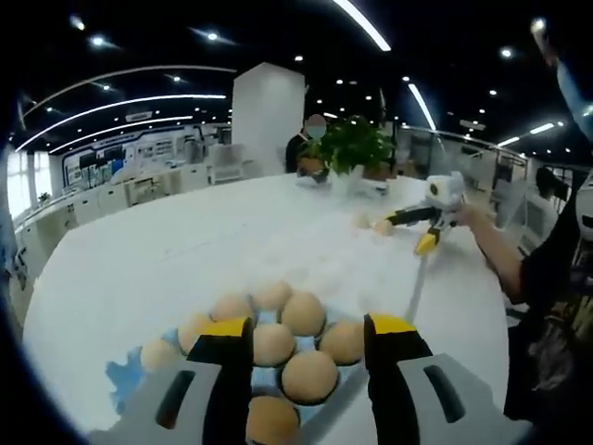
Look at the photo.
- Measure pixel [441, 117] to the white pillar @ [269, 120], straight line. In feet, please. Round it. Just the number.
= 15
- Depth to the white pillar @ [269, 120], please. In feet, please. Round it. Just the number.
= 10
- Let me know the depth of the potted plant @ [352, 148]. In feet, please. Round it. Just the number.
= 2
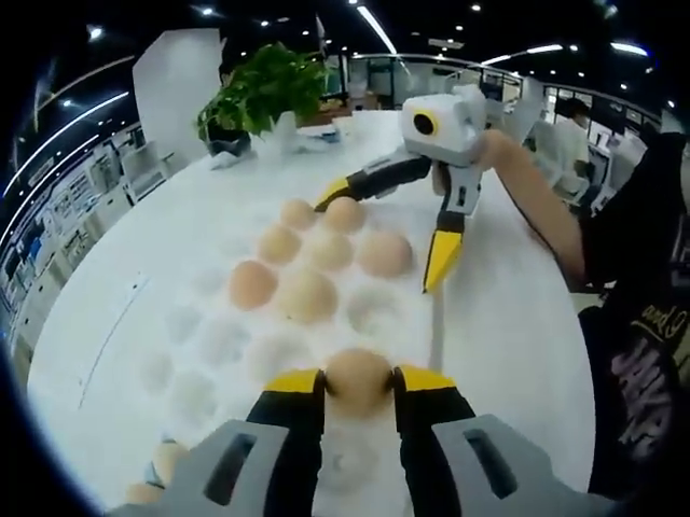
- Measure the potted plant @ [264, 91] to the white egg tray @ [205, 345], straight line. In feet, please. Round it. Just the number.
= 2
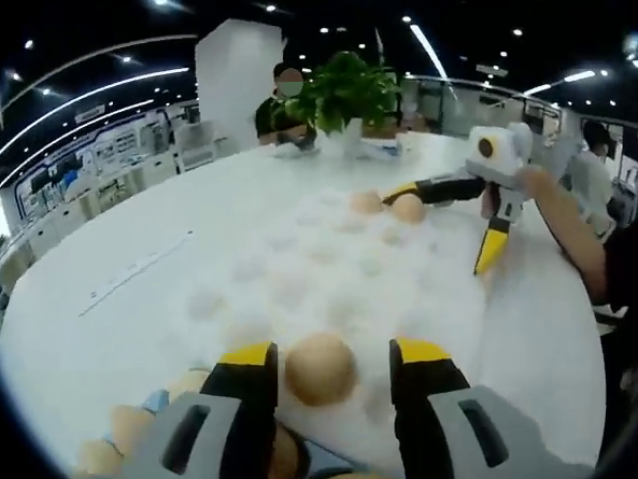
- Measure pixel [231, 287] to the potted plant @ [346, 93], straight line. In feet, please. Round it. Just the number.
= 2
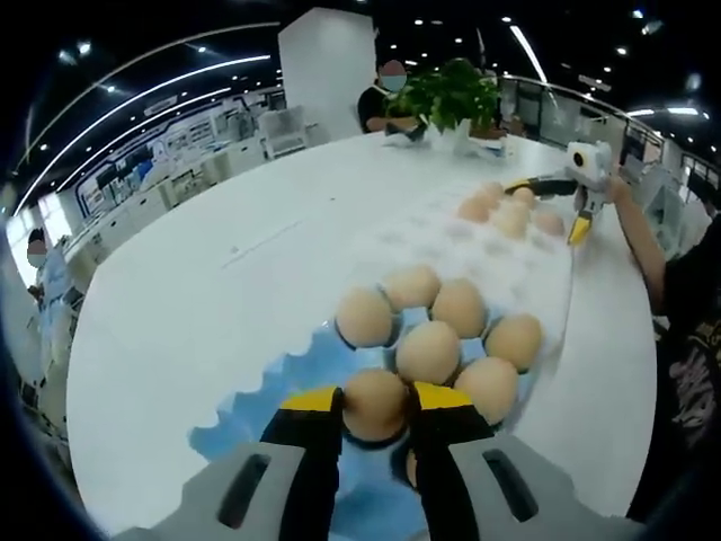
- Measure the blue scalloped tray @ [269, 389] to the seated person @ [372, 105], straight line. In feet, please. Round it. Just the number.
= 6
